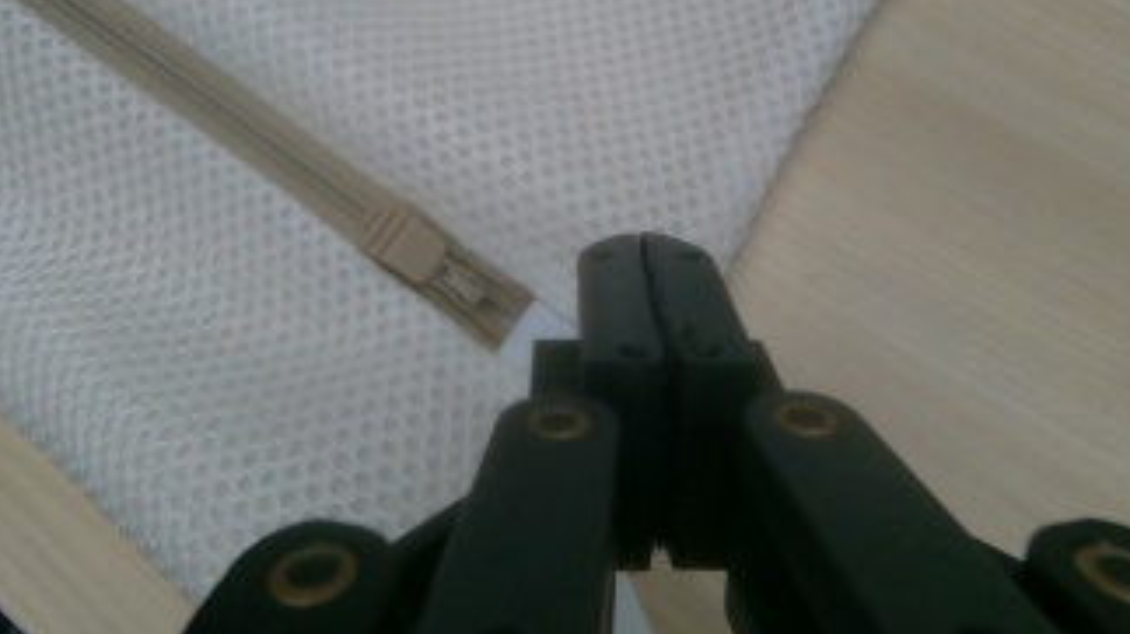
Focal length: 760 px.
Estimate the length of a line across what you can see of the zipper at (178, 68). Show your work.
Physical size ≈ 1.3 cm
Edges: (159, 96), (192, 51)
Size in pixels = √((192 − 159)² + (96 − 51)²) = 56 px
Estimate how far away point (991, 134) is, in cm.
15.3
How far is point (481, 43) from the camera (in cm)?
17.0
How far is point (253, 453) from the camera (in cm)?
14.6
